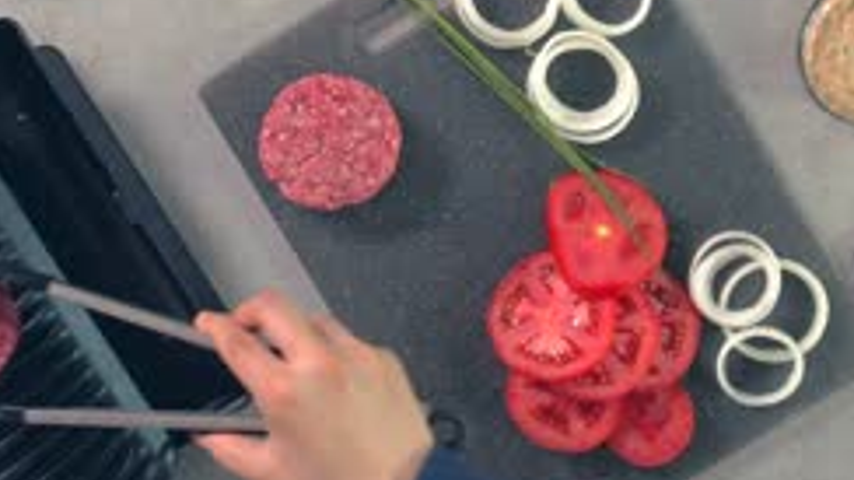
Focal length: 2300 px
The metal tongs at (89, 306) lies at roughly 1.31 m from the camera.
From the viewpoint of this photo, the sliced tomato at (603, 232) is 1.47 m away.
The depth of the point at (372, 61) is 1.54 m.
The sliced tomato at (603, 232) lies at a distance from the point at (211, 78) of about 0.28 m.
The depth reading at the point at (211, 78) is 1.54 m.
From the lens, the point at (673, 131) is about 1.53 m away.
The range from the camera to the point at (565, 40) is 1.51 m.
